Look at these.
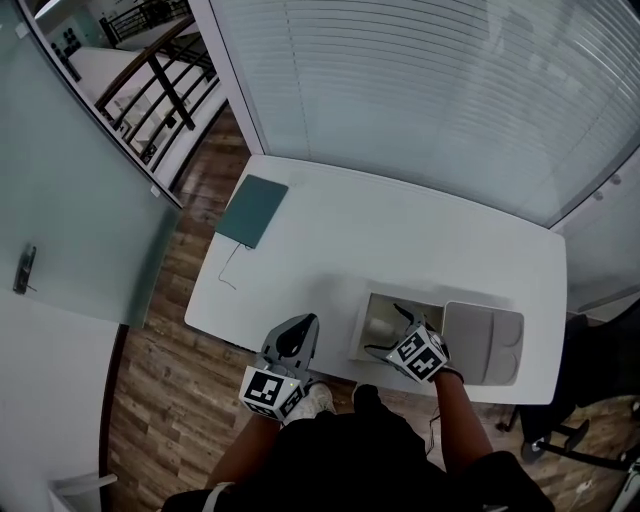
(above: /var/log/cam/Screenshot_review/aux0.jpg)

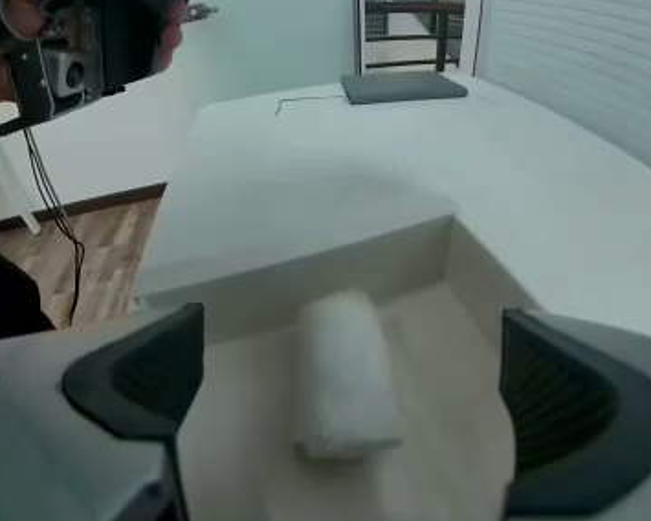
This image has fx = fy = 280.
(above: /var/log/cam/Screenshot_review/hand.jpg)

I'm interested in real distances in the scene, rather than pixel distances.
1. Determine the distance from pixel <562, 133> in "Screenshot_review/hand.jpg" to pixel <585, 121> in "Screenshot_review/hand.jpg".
About 0.128 m.
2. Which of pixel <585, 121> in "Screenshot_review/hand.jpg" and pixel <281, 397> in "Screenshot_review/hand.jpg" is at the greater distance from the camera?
Pixel <585, 121> in "Screenshot_review/hand.jpg".
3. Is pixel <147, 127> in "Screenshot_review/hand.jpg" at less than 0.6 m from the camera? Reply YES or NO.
NO.
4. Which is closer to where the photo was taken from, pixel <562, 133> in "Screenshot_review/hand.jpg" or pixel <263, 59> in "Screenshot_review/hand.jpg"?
Pixel <562, 133> in "Screenshot_review/hand.jpg".
